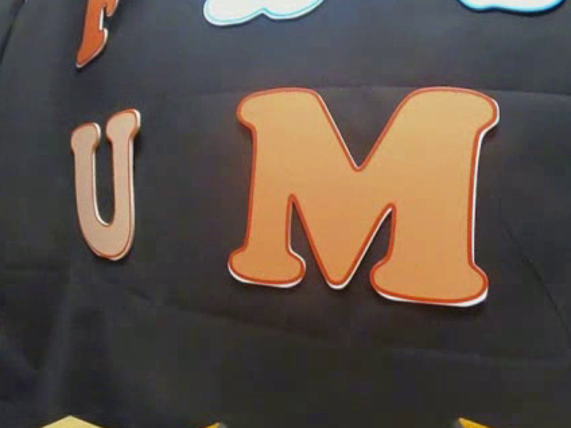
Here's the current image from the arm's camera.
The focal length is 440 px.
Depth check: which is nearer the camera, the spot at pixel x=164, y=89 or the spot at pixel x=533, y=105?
spot at pixel x=533, y=105

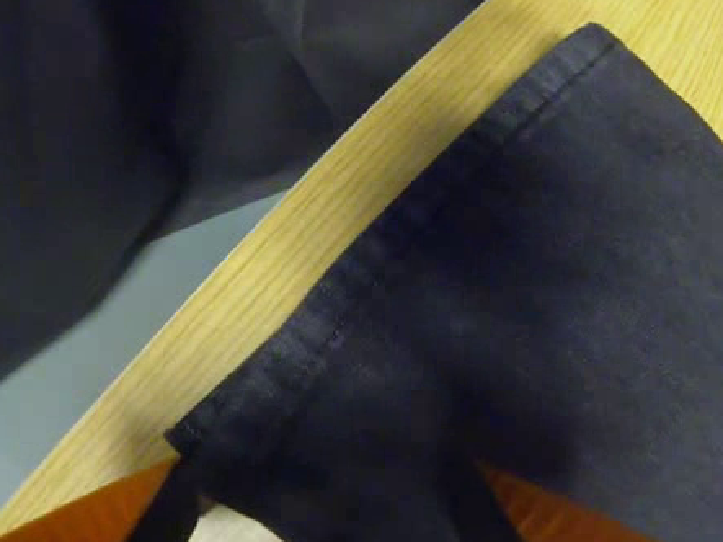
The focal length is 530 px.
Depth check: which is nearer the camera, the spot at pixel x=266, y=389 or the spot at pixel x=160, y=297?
spot at pixel x=266, y=389

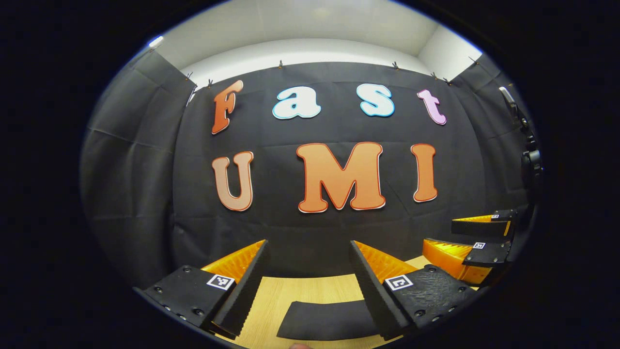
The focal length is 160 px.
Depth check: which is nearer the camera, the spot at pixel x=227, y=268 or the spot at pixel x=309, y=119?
spot at pixel x=227, y=268

